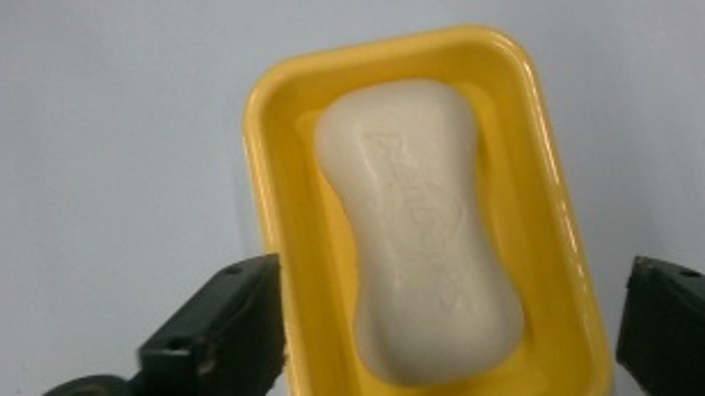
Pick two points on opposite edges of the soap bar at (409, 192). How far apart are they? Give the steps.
Actual size ≈ 9.0 cm
Edges: (387, 83), (449, 381)
Size in pixels = sqrt((449 - 387)^2 + (381 - 83)^2) = 304 px
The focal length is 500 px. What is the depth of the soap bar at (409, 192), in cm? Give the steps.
Depth = focal length * actual size / size in pixels = 500 * 9.0 / 304 = 14.8 cm
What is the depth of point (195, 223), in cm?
18.4
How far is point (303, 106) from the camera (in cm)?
16.4
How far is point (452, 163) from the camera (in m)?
0.146
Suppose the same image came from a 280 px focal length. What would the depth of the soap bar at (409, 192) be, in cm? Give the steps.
Depth = focal length * actual size / size in pixels = 280 * 9.0 / 304 = 8.3 cm
